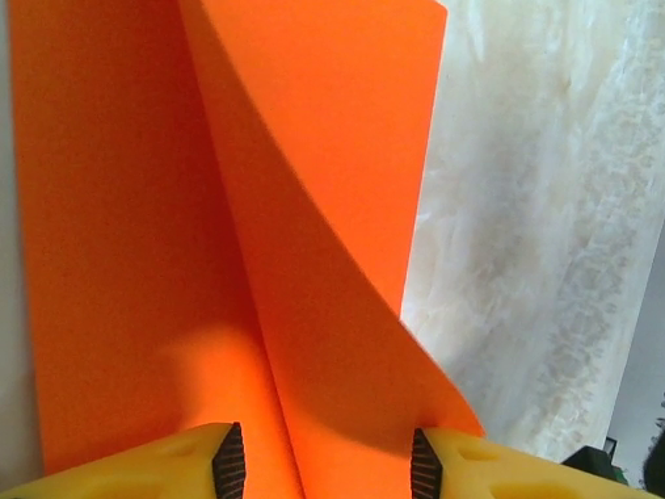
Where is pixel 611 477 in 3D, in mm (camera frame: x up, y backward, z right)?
(-80, -179, 98)

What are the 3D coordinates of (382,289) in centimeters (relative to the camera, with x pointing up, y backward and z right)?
(-1.1, -14.2, 1.4)

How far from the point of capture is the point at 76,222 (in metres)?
0.075

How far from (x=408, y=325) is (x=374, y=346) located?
0.073 metres

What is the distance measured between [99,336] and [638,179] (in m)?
0.397

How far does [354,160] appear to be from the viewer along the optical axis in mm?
120

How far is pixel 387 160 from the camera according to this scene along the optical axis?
0.427ft

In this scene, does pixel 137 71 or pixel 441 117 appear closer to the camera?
pixel 137 71

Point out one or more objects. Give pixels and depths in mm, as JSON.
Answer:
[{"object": "sheet", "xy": [307, 244], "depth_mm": 86}]

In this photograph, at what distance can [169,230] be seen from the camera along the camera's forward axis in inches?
3.43

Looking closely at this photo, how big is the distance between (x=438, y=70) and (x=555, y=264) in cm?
16.2

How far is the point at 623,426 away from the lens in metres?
0.632

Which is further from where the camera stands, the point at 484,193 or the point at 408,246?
the point at 484,193

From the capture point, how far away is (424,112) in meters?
0.138

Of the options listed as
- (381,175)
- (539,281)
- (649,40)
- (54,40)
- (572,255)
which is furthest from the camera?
(649,40)

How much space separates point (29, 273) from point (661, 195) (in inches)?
21.02

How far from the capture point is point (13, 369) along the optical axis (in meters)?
0.072

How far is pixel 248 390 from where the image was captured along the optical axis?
110 mm
